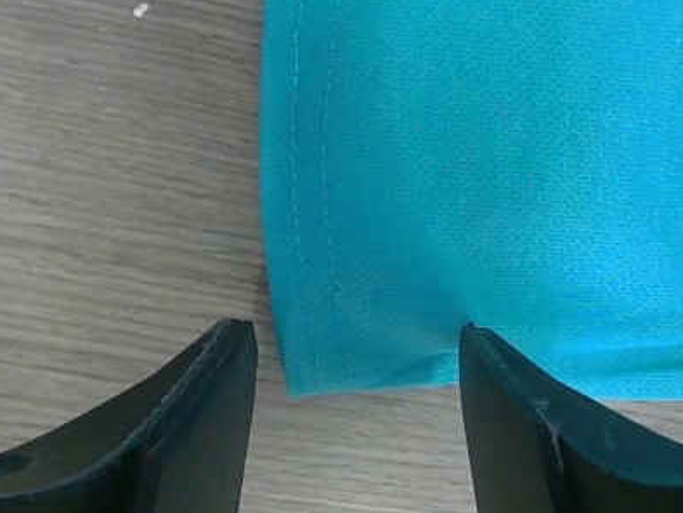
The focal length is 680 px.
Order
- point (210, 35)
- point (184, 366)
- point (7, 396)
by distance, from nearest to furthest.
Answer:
point (184, 366)
point (210, 35)
point (7, 396)

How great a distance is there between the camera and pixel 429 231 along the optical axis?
0.520 feet

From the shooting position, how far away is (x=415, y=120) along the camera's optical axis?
0.499 feet

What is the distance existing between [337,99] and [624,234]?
7.6cm

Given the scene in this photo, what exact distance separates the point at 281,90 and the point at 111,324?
0.068m

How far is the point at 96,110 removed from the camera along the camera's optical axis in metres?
0.150

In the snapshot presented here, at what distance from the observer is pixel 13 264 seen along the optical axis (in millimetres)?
159

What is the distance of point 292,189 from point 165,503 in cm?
8.5

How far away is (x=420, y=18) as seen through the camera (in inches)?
5.77

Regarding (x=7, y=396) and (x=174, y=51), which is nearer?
(x=174, y=51)

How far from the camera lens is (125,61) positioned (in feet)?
0.486

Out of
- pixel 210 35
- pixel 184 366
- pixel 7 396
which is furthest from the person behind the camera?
pixel 7 396

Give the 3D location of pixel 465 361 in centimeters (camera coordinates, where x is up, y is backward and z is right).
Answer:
(-2.2, -13.9, 2.6)

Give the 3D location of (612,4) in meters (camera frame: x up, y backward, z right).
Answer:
(0.055, -0.147, 0.060)

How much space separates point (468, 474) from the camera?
17.9cm

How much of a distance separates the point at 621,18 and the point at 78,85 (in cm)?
12.0

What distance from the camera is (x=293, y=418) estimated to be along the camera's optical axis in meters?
0.172

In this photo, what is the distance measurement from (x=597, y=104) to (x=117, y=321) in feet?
0.402

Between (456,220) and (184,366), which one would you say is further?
(456,220)

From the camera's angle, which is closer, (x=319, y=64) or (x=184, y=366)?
(x=184, y=366)

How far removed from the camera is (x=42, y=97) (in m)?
0.149

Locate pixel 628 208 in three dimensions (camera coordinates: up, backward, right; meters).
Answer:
(0.011, -0.159, 0.068)

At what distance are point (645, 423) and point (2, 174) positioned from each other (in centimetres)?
17.0
